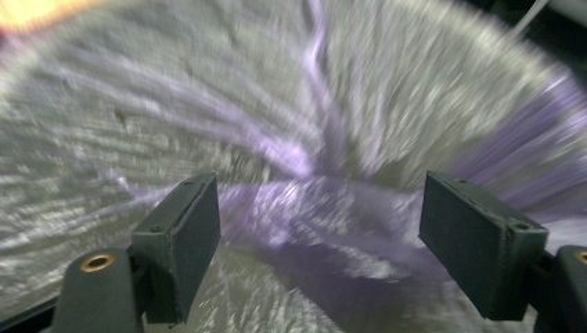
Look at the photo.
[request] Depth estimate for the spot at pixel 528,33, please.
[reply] approximately 166.3 centimeters
